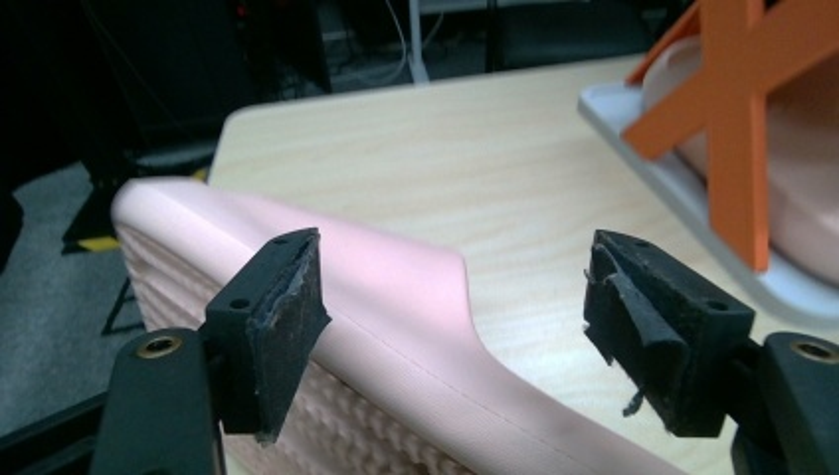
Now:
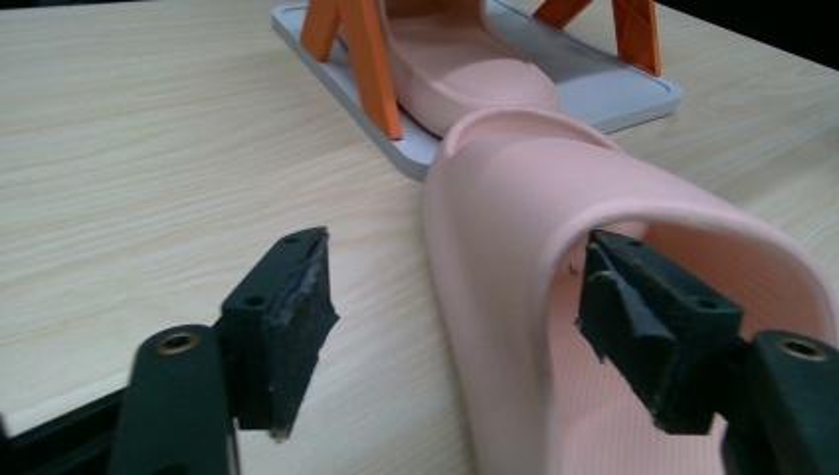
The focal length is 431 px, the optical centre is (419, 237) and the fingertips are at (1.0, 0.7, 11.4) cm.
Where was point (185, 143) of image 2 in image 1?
[529, 241]
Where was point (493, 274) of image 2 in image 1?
out of view
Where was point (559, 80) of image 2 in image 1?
out of view
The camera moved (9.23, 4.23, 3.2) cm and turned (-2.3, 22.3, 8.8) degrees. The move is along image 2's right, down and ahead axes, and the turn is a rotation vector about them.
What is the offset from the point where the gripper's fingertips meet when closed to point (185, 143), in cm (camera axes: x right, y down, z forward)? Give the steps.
Same point in image 1: (529, 241)
Lens distortion: small
Without the rotation = (529, 241) rotated by (2.3, -22.3, -8.8) degrees = (357, 220)
Shift in x = 357 - 185 = 172 px
Pixels from centre = 357 - 419 = -62 px
Depth = (focal length · move right - pixels from centre · move ahead) / shift = (431 · 9.23 - (-62) · 3.2) / 172 = (3978.13 - (-198.4)) / 172 = 4176.53 / 172 = 24.3 cm
Right of the camera ≈ -13.4 cm
Down from the camera ≈ -5.4 cm
Offset = (right, down, depth) - fingertips = (-13.4, -5.4, 24.3) - (1.0, 0.7, 11.4) = (-14.4, -6.1, 12.9) cm
Between the fingers? no
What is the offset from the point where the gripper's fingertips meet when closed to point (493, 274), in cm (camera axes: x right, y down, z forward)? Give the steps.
Same point in image 1: out of view, so can't triangulate
Depth ≈ 10.6 cm
Right of the camera = (x - centre x) · depth / focal length = (493 - 419) · 10.6 / 431 = 1.8 cm
Down from the camera = (y - centre y) · depth / focal length = (274 - 237) · 10.6 / 431 = 0.9 cm
Offset = (right, down, depth) - fingertips = (1.8, 0.9, 10.6) - (1.0, 0.7, 11.4) = (0.8, 0.2, -0.8) cm
Between the fingers? yes
